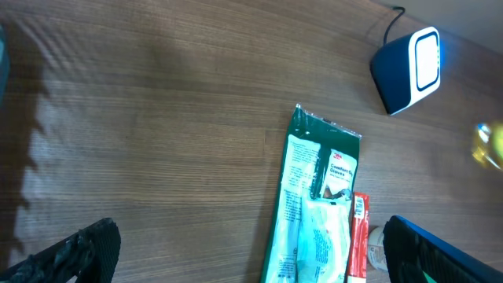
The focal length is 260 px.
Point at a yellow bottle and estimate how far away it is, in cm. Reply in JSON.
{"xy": [488, 145], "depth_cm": 58.9}
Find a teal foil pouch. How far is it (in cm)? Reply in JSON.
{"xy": [308, 246], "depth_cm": 31.6}
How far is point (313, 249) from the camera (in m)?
0.312
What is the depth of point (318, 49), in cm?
41.6
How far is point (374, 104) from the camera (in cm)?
45.1
